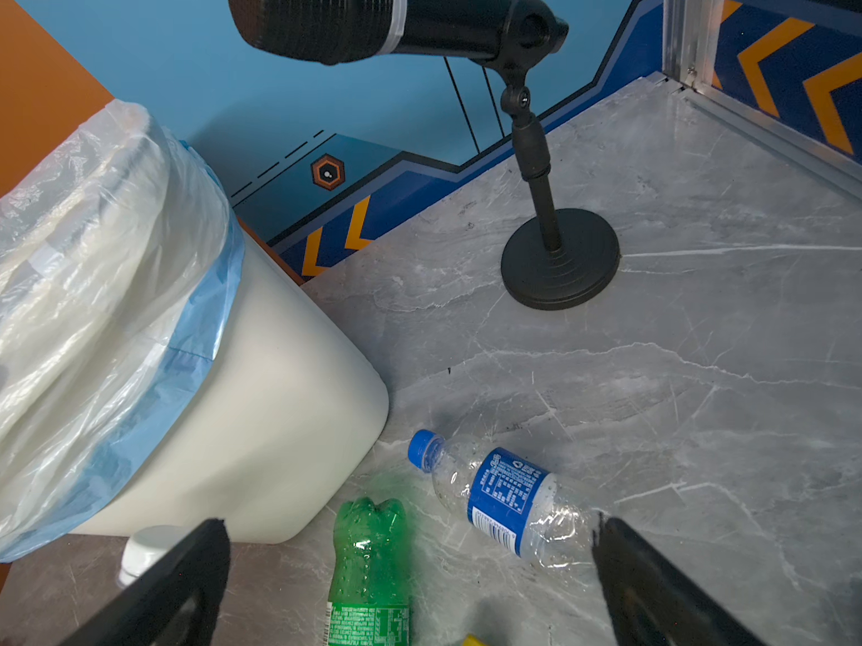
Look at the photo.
If this shot were displayed unmirrored, unlike a selfie preview, is the blue label at pixel (507, 483) on the right or left of the green bottle at pixel (365, 627)?
right
A tray lid slides in from the camera's right side. Which is hidden last: the green bottle at pixel (365, 627) or the blue label at pixel (507, 483)?
the green bottle
